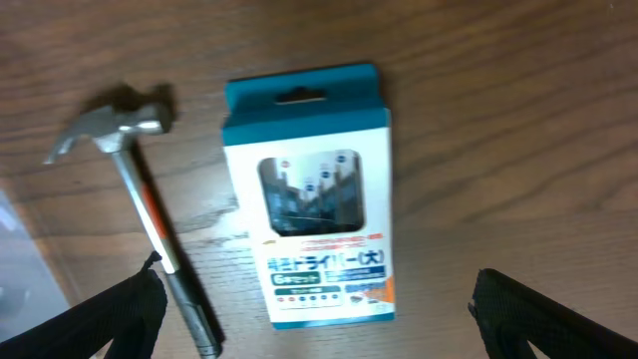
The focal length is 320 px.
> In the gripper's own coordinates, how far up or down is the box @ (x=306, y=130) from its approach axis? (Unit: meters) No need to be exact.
0.03 meters up.
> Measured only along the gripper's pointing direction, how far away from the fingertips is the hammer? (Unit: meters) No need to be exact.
0.08 meters.
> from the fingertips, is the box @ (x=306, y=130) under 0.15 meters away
Yep.
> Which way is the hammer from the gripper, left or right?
Left.
